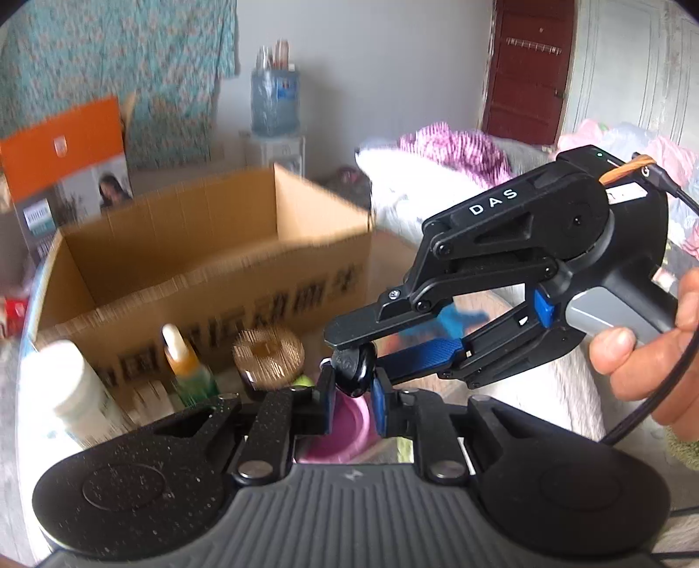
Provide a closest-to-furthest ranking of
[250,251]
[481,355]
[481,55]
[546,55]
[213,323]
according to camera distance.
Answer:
[481,355], [213,323], [250,251], [546,55], [481,55]

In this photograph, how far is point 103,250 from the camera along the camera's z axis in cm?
32.5

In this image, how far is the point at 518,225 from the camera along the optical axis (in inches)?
4.64

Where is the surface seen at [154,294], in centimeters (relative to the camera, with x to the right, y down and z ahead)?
(-13.5, -0.3, 19.5)

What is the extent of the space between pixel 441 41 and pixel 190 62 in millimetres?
1907

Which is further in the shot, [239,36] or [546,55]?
[546,55]

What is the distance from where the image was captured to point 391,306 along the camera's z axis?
0.471 ft

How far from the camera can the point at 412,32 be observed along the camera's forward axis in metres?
1.769

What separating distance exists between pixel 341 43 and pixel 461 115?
140.9 centimetres

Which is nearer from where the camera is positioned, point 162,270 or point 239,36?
point 162,270

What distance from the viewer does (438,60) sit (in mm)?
2043

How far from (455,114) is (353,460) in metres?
3.004

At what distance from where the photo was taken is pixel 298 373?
0.828ft

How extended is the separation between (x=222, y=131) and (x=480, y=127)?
241.6 centimetres

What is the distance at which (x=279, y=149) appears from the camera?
1.584m

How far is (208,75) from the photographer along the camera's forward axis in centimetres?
130.6

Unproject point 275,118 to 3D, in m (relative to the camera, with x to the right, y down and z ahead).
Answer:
(-0.399, -0.947, 1.492)

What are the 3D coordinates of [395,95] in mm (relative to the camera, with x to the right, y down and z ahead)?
(317, -1494, 2038)

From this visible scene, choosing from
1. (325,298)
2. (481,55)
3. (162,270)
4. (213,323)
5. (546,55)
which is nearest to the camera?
(213,323)

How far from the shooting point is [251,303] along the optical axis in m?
0.256

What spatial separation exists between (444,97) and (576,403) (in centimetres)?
278.3

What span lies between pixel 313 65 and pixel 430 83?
1.056 meters
